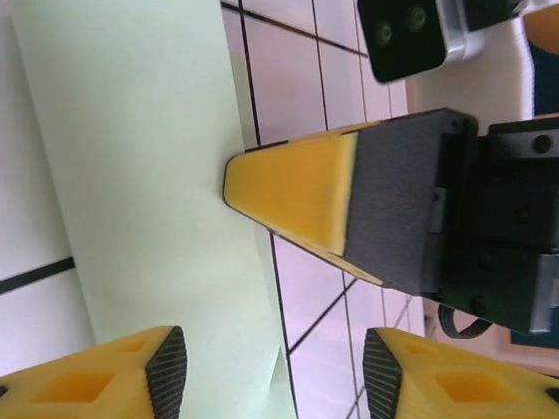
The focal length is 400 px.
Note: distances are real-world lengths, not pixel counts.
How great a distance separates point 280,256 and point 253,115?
0.084 metres

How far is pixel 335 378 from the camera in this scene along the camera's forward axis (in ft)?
1.017

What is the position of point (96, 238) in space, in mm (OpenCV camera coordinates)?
(-61, 10, 131)

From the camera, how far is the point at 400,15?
15.5 cm

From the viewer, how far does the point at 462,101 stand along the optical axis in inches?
6.43

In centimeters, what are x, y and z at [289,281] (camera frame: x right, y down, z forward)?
(0.6, 4.5, 25.0)

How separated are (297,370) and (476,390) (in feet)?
0.654

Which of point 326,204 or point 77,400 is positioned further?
point 326,204

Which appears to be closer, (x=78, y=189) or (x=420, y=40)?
(x=78, y=189)

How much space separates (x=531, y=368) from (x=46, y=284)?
0.728m

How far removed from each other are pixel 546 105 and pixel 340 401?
49.7 centimetres

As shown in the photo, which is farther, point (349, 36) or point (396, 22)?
point (349, 36)

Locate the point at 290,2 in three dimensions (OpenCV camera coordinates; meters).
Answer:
(0.007, -0.137, 0.259)

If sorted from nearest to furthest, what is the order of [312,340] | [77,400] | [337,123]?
[77,400]
[312,340]
[337,123]

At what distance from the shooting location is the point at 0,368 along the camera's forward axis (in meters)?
0.107

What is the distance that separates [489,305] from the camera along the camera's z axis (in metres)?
0.124

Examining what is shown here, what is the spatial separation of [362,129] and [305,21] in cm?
19.7

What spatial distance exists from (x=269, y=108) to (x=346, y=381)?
23.0cm

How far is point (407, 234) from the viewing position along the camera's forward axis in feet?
0.405

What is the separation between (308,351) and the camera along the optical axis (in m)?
0.270

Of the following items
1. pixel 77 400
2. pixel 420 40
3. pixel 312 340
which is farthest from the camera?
pixel 312 340

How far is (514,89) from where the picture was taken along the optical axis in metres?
0.148

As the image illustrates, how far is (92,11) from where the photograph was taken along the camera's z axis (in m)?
0.121
